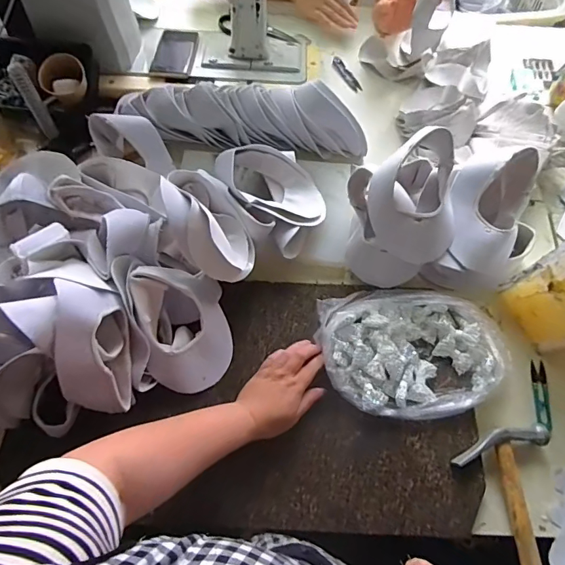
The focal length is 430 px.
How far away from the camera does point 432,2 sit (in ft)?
2.467

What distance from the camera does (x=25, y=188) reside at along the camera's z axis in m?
0.603

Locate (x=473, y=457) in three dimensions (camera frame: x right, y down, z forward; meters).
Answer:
(0.253, 0.232, 0.563)

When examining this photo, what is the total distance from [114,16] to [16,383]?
64.8cm

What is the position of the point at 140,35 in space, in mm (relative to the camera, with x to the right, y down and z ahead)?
(-292, -507, 874)

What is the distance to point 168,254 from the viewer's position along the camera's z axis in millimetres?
655

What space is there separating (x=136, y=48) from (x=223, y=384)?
0.695m

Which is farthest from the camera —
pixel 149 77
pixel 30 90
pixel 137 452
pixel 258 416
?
pixel 149 77

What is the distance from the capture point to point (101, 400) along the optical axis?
1.667ft

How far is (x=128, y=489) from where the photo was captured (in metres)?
0.399

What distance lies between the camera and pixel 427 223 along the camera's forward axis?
1.976ft

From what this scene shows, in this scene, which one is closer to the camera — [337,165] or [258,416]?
[258,416]

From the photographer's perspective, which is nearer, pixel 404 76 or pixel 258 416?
pixel 258 416

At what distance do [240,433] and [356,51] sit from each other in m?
0.815

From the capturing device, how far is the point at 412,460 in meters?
0.574

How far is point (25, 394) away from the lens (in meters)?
0.552

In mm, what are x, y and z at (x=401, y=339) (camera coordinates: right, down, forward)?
(172, 82, 616)

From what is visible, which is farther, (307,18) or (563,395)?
(307,18)

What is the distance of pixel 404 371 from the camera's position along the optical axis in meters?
0.597

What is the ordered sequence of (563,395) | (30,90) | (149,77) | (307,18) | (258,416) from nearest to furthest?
(258,416) < (563,395) < (30,90) < (149,77) < (307,18)

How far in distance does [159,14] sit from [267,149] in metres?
0.536

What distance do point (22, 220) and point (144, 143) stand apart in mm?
230

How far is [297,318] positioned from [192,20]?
73.4cm
